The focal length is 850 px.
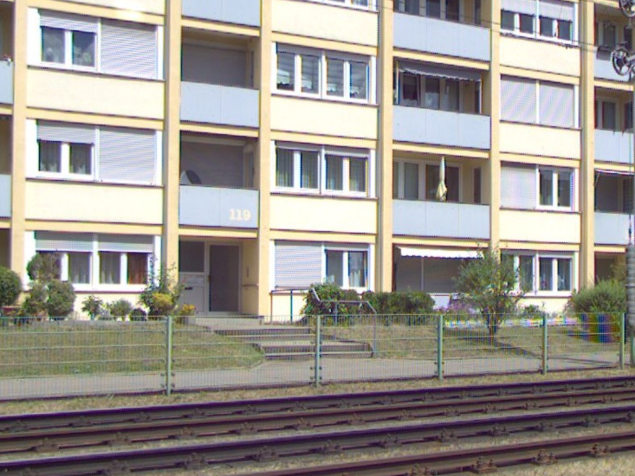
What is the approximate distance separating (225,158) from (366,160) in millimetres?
4072

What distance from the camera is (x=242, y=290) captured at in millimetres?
23664

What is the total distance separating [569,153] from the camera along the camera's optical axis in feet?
91.2

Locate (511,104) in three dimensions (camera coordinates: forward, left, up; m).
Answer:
(27.06, -6.13, 4.06)

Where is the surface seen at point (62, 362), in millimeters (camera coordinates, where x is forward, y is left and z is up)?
(14578, 4352, -2050)

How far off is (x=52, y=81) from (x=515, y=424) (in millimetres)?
15370

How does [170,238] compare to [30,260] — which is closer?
[30,260]

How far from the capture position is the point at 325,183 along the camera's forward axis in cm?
2435

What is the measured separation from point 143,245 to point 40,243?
8.28 feet

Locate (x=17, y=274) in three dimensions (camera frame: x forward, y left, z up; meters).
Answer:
(20.39, 7.13, -0.84)

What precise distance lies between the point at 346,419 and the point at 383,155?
14902 millimetres

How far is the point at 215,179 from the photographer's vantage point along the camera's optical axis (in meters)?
22.6

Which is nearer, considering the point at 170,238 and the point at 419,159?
the point at 170,238

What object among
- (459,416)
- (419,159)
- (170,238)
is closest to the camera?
(459,416)

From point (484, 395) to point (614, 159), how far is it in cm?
1881

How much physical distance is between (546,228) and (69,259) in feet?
48.3

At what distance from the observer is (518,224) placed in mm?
26795

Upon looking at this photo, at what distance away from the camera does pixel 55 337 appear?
53.5ft

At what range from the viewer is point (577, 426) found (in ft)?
32.5

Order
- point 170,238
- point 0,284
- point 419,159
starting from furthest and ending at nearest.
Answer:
point 419,159, point 170,238, point 0,284

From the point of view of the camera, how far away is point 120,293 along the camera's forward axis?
2032 cm

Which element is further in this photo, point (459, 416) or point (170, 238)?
point (170, 238)

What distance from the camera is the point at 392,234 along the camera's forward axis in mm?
24704
